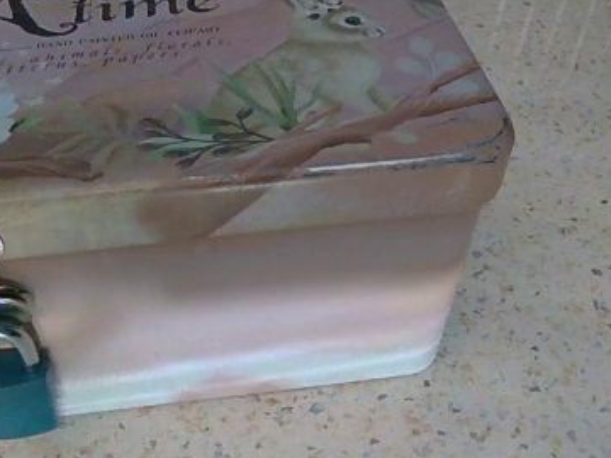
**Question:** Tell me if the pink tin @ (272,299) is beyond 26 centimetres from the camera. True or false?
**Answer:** false

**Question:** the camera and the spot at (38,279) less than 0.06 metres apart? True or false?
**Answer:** false

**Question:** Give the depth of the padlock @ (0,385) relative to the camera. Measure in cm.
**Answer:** 15.3 centimetres, roughly.

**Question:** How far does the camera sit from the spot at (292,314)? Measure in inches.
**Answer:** Somewhere near 6.7 inches.

